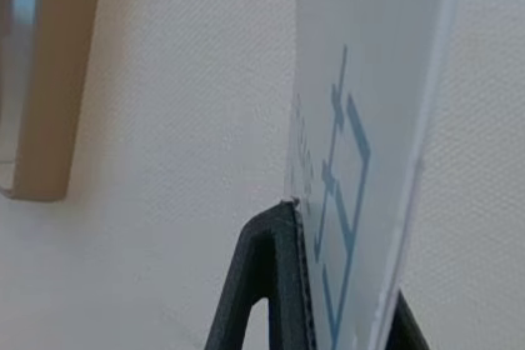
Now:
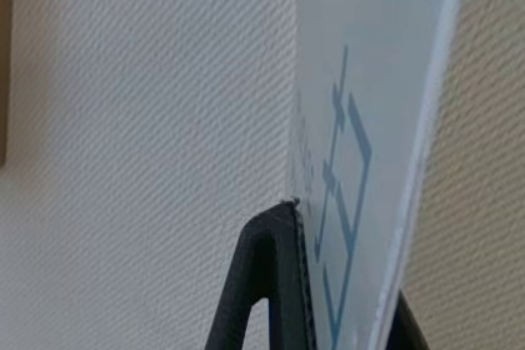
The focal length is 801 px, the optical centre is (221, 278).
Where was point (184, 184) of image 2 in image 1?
[189, 200]
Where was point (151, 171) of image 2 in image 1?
[169, 192]
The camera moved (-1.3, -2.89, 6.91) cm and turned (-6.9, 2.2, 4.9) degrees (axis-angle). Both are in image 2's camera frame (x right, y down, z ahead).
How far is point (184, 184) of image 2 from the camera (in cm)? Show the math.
Match in image 1: (189, 200)
Lens distortion: small
With the camera's turn undone = (189, 200) rotated by (6.9, -2.2, -4.9) degrees = (146, 105)
Shift in y = 105 − 184 = -79 px
Pixels from centre = 105 − 278 = -173 px
Depth = (focal length × move down − pixels from centre × move ahead) / shift = (801 × (-2.89) − (-173) × 6.91) / (-79) = (-2314.89 − (-1195.43)) / (-79) = -1119.46 / (-79) = 14.2 cm
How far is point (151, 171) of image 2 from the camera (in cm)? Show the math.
Match in image 1: (169, 192)
Lens distortion: small
With the camera's turn undone = (169, 192) rotated by (6.9, -2.2, -4.9) degrees = (125, 99)
Shift in y = 99 − 171 = -72 px
Pixels from centre = 99 − 278 = -179 px
Depth = (focal length × move down − pixels from centre × move ahead) / shift = (801 × (-2.89) − (-179) × 6.91) / (-72) = (-2314.89 − (-1236.89)) / (-72) = -1078 / (-72) = 15.0 cm
